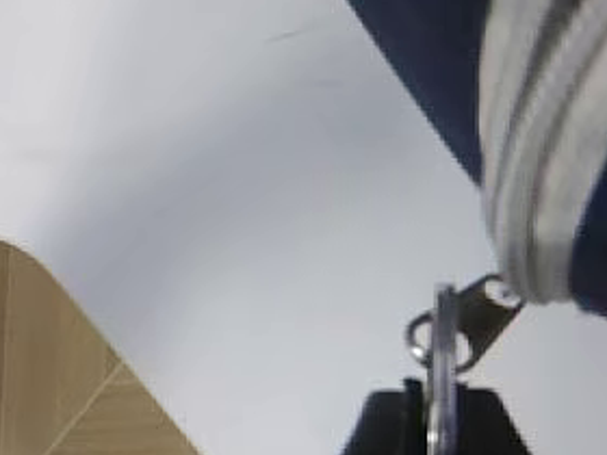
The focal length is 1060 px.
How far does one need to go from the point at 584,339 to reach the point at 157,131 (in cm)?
14.2

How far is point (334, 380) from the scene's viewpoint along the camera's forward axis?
0.28 metres

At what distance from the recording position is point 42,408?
4.228 feet

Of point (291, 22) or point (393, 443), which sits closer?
point (393, 443)

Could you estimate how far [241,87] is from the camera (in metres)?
0.31

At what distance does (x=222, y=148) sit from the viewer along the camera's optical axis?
31.1cm

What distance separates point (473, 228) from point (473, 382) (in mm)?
39

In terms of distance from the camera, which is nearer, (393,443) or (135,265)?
(393,443)

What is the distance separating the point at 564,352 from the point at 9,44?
0.21 meters

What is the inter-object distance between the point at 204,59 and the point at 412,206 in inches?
3.23

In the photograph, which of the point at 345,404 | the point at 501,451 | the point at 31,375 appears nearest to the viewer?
the point at 501,451

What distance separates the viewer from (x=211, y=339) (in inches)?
11.91

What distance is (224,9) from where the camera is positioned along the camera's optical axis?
318mm

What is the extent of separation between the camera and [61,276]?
330mm

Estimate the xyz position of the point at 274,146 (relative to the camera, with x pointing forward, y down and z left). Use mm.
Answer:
(303, -23, 8)

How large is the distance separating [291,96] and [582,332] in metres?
0.11

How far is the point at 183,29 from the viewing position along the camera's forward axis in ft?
1.06

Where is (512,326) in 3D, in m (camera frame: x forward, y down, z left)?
(0.264, 0.025, -0.053)

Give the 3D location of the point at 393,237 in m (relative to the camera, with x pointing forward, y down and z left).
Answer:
(0.281, 0.003, -0.024)

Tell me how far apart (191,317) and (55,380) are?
102.3 cm

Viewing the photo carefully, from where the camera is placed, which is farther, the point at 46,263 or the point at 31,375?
the point at 31,375

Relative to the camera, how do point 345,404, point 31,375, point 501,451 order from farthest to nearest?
point 31,375 → point 345,404 → point 501,451

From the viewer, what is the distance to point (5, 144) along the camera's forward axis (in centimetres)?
35.0
